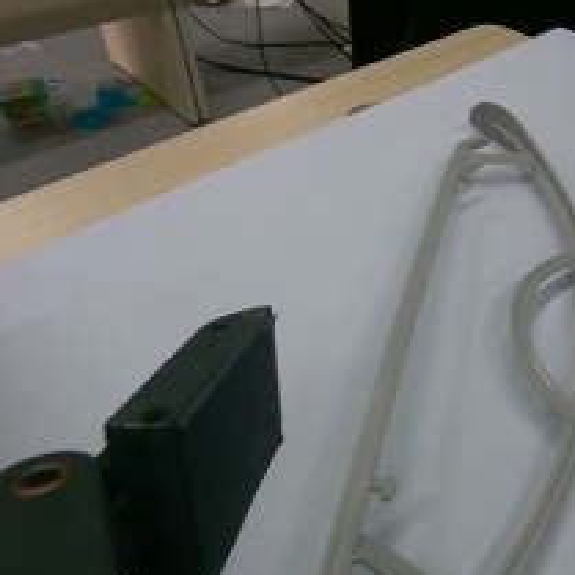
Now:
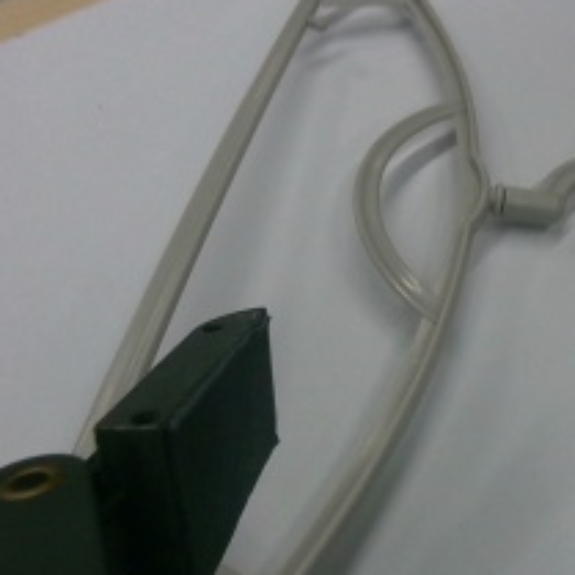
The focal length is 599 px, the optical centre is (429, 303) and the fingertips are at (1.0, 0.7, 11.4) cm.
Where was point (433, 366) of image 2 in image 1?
out of view
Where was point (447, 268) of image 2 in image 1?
out of view
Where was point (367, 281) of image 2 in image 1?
[517, 388]
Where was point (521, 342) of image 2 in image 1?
out of view
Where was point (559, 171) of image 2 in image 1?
out of view
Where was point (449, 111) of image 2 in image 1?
out of view
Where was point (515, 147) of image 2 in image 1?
out of view
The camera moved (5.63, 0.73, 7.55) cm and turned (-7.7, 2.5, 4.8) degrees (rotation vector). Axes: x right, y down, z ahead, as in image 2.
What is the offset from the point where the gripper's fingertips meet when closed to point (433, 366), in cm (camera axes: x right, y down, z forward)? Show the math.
Match in image 1: out of view, so can't triangulate
Depth by eye ≈ 20.5 cm
Right of the camera = (x - centre x) × depth / focal length = (433 - 429) × 20.5 / 599 = 0.1 cm
Down from the camera = (y - centre y) × depth / focal length = (366 - 303) × 20.5 / 599 = 2.2 cm
From the fingertips = (right, down, depth) - fingertips = (0.1, 2.2, 20.5) - (1.0, 0.7, 11.4) = (-0.9, 1.5, 9.1) cm
Would the fingertips close on that exact spot? no
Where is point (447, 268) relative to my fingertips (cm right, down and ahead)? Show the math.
Match in image 1: out of view, so can't triangulate
Depth by eye ≈ 22.1 cm
Right of the camera = (x - centre x) × depth / focal length = (447 - 429) × 22.1 / 599 = 0.7 cm
Down from the camera = (y - centre y) × depth / focal length = (268 - 303) × 22.1 / 599 = -1.3 cm
From the fingertips = (right, down, depth) - fingertips = (0.7, -1.3, 22.1) - (1.0, 0.7, 11.4) = (-0.3, -2.0, 10.7) cm
Would the fingertips close on that exact spot? no
